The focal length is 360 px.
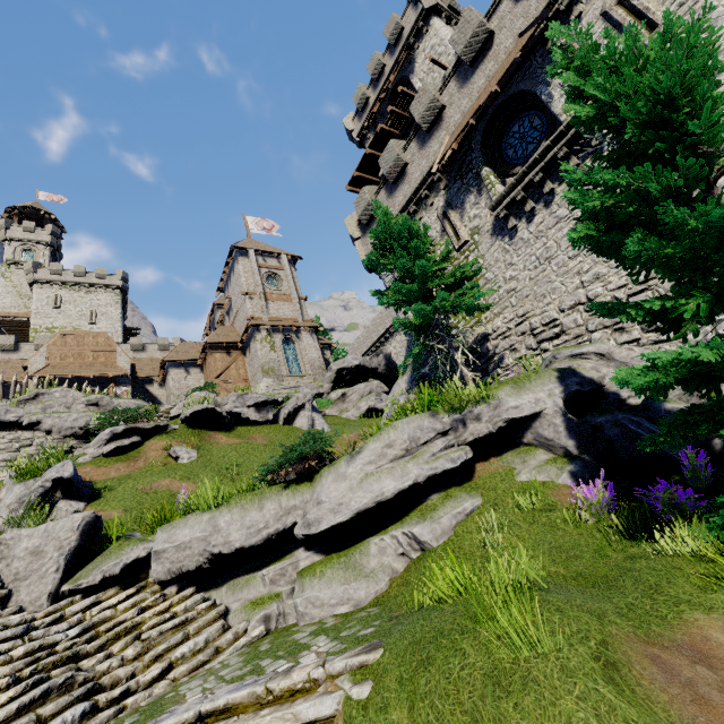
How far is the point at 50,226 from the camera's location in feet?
183

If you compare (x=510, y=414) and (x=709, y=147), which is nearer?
(x=709, y=147)

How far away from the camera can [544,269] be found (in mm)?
13688

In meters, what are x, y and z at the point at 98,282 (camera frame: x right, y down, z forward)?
(-38.58, -11.70, 53.09)

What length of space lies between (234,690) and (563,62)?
30.4ft

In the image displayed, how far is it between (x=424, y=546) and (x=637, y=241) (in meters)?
5.53

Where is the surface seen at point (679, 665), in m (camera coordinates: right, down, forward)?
(2.43, 2.33, 2.78)

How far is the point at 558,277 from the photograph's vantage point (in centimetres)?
1328

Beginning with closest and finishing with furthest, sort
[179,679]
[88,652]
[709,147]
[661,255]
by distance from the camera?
[661,255] < [709,147] < [179,679] < [88,652]

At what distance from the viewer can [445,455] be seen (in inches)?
295

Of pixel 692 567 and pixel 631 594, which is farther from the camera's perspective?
pixel 692 567

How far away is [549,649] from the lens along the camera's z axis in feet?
9.42

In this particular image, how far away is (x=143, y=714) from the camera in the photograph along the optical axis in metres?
4.47

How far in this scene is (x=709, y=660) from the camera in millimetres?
2844

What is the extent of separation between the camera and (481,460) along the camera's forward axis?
8281mm

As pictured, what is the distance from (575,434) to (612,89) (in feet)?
19.1

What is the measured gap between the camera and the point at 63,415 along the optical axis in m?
19.3

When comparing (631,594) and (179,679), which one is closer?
(631,594)

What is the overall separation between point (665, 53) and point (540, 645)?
5.71 meters

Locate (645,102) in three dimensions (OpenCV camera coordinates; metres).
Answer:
(3.02, -2.76, 3.85)

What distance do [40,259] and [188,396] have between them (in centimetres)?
5481

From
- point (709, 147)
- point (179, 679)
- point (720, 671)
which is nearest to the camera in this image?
point (720, 671)

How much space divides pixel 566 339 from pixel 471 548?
9159 mm
